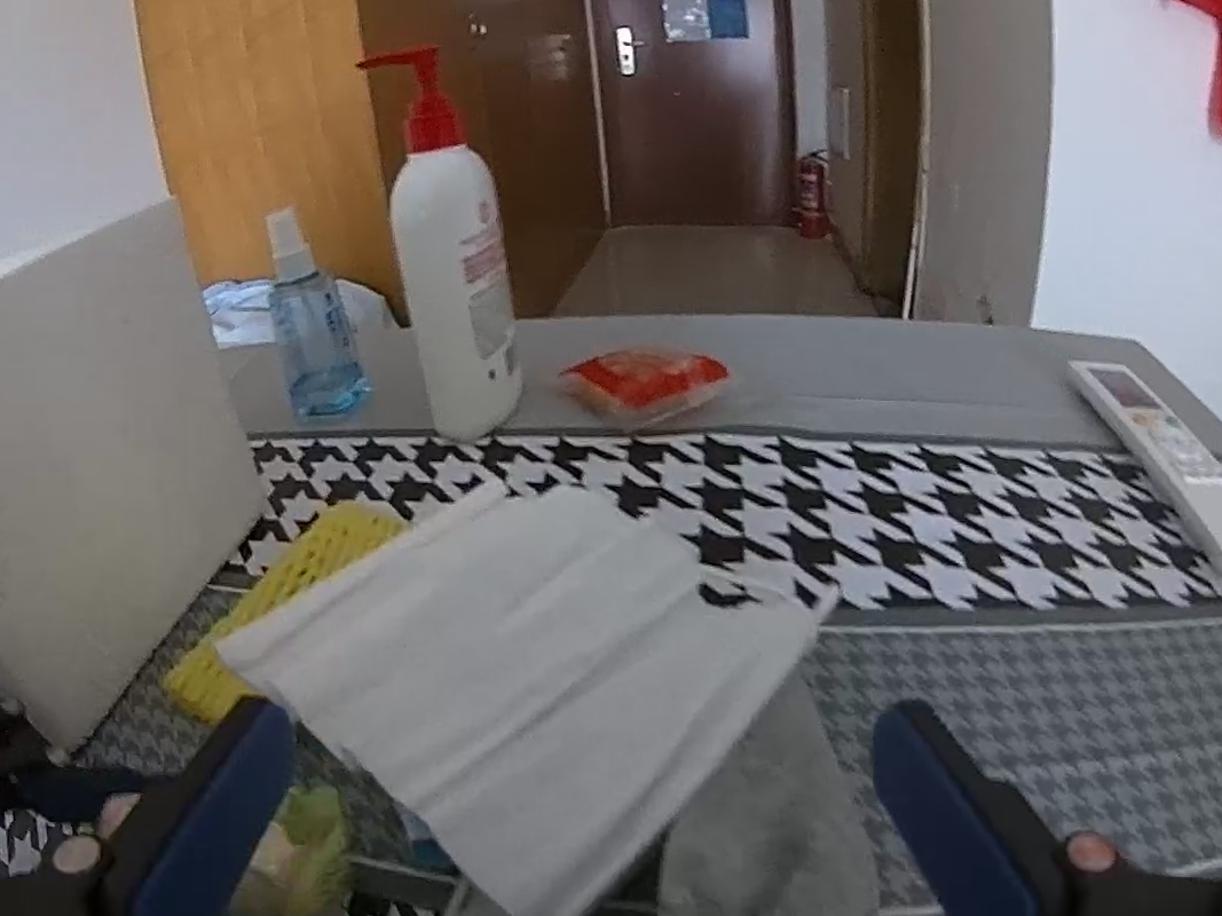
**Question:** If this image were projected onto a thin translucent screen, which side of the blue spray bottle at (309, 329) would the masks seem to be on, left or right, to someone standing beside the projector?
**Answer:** right

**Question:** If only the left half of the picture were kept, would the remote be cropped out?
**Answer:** yes

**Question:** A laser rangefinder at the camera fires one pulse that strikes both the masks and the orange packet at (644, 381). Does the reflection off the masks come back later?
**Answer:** no

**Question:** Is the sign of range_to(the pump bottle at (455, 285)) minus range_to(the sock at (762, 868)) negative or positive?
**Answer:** positive

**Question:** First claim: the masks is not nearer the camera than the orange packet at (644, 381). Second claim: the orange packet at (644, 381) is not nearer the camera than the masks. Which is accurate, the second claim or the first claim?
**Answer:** the second claim

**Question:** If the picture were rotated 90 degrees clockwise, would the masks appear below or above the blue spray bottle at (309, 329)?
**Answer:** below

